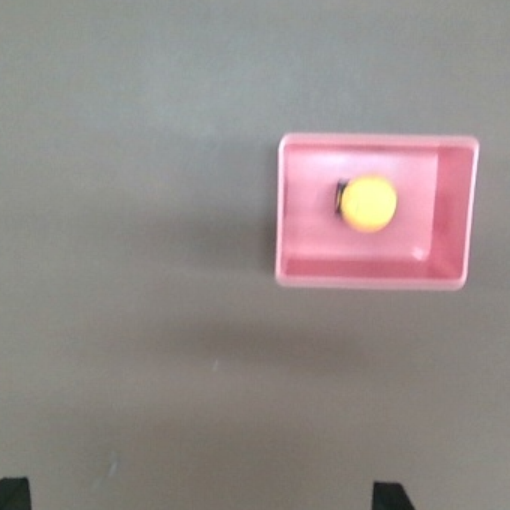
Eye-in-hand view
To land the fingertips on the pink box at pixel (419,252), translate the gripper 16.5 centimeters right, 4.8 centimeters up and 34.8 centimeters forward.
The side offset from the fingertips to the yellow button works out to 10.0 centimeters right.
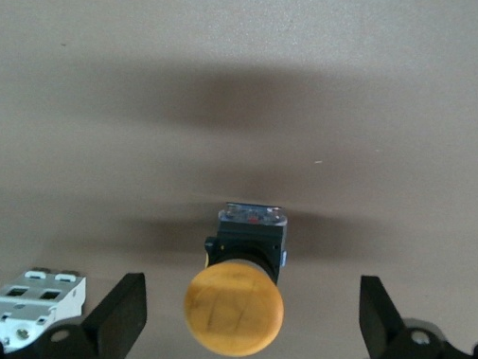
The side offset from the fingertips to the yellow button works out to 0.7 centimeters left.
